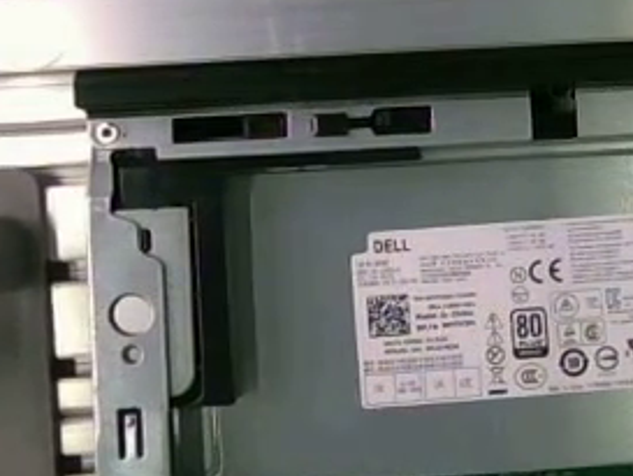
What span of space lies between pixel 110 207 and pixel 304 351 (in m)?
0.057

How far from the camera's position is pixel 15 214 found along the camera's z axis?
380 mm

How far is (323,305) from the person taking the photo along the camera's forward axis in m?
0.223

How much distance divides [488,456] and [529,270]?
0.151ft

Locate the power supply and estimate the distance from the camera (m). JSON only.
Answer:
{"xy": [474, 335], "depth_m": 0.222}

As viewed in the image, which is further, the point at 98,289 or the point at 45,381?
the point at 45,381

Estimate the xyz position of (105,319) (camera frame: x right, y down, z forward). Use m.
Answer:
(-0.047, 0.018, 0.209)

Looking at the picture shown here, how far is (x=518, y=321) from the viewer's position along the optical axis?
8.72 inches

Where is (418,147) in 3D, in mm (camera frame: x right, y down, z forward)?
(24, -21, 213)

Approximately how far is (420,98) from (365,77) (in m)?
0.014

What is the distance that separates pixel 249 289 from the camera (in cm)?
22.2

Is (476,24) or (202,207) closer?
(202,207)

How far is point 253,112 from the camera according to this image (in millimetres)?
214

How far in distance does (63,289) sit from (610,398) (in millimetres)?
240

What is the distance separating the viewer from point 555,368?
0.221 meters

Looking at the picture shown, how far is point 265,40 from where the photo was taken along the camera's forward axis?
381 mm

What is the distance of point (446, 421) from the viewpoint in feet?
0.730
